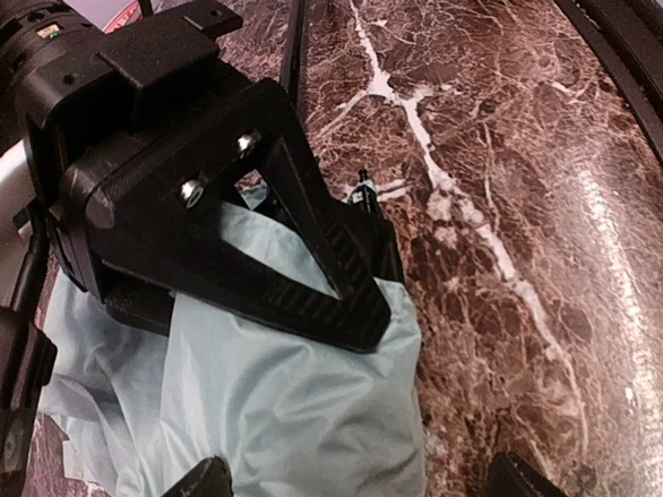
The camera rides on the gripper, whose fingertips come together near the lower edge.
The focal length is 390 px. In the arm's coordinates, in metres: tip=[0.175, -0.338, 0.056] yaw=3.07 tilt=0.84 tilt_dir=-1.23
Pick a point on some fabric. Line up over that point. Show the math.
Fabric: pixel (283, 431)
Spot straight below the gripper: (362, 479)
Gap right in the image ≈ -0.015 m
Gap up in the image ≈ 0.013 m
Image right, in the arm's axes = (cos(yaw), sin(yaw)) = (cos(3.07), sin(3.07)) = (-0.997, 0.072)
Image up, in the arm's axes = (-sin(yaw), cos(yaw)) = (-0.072, -0.997)
Move = gap right · image right + gap up · image up = -0.015 · (-0.997, 0.072) + 0.013 · (-0.072, -0.997) = (0.014, -0.014) m
Target = tip + move = (0.175, -0.338) + (0.014, -0.014) = (0.189, -0.352) m
Length of the move = √(0.014² + (-0.014)²) = 0.01980 m
Lined up to begin with (within 0.02 m)? 0.01980 < 0.02, so yes
